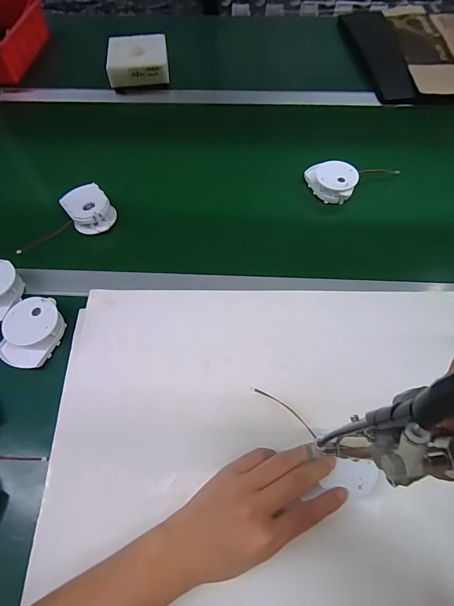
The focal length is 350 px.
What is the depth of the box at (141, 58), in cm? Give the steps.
Edge pixels: (106, 61), (168, 61)
True size ≈ 12.7 cm
Size in pixels = 168 - 106 = 62 px
Distance from the camera = focal length · true size / size in pixels = 350 · 12.7 / 62 = 71.7 cm
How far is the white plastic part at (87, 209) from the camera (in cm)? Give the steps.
Edge pixels: (75, 188), (104, 232)
True size ≈ 8.1 cm
Size in pixels = √((104 - 75)² + (232 - 188)²) = 53 px
Distance from the camera = focal length · true size / size in pixels = 350 · 8.1 / 53 = 53.5 cm
